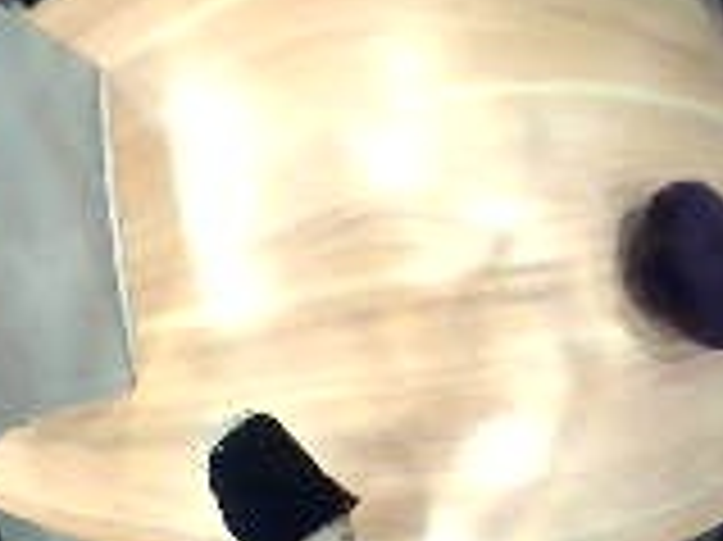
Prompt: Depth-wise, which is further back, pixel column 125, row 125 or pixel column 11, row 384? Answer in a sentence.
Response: My answer is pixel column 125, row 125.

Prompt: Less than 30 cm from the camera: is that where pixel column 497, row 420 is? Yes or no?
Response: Yes

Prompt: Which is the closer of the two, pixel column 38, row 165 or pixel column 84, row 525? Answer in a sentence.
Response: That would be pixel column 38, row 165.

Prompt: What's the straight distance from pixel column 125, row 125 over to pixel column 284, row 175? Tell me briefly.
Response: About 16.5 cm, straight-line.

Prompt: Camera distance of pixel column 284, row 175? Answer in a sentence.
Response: Its depth is about 23.3 cm.

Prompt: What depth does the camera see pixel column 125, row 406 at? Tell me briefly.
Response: Depth: 21.7 cm.

